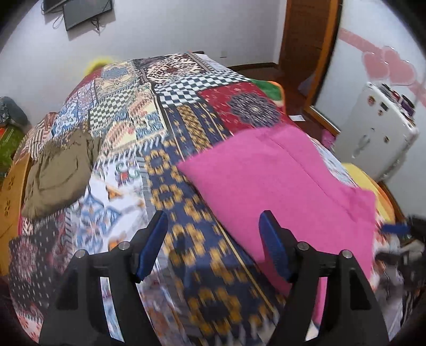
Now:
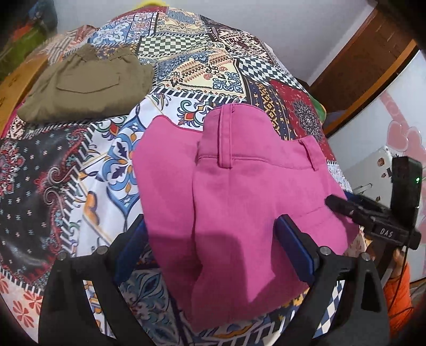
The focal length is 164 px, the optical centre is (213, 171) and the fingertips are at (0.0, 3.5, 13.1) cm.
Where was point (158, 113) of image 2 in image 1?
[103, 184]
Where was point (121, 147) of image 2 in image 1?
[84, 221]
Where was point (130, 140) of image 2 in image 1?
[90, 213]
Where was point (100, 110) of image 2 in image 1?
[70, 196]
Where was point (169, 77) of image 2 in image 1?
[102, 149]
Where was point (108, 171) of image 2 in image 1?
[81, 241]
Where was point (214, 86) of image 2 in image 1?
[137, 136]
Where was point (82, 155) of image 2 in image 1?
[69, 233]
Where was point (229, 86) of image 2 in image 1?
[150, 128]
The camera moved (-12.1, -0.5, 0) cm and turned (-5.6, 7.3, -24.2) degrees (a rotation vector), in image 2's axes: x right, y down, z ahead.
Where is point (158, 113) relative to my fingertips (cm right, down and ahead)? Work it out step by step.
Match in image 1: (103, 184)
Lens distortion: too large to triangulate
Estimated depth: about 19.2 cm
Right of the camera: about -7.0 cm
Down from the camera: about -7.4 cm
From the fingertips = (right, down, depth) - fingertips = (-7.0, -7.4, 19.2) - (0.0, 3.5, 13.1) = (-7.0, -10.9, 6.1) cm
Between the fingers? no
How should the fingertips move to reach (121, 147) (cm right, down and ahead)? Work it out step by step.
Match in image 1: (84, 221)
Lens distortion: too large to triangulate
Estimated depth: about 15.2 cm
Right of the camera: about -9.7 cm
Down from the camera: about -2.5 cm
From the fingertips = (right, down, depth) - fingertips = (-9.7, -2.5, 15.2) - (0.0, 3.5, 13.1) = (-9.7, -6.0, 2.1) cm
Between the fingers? no
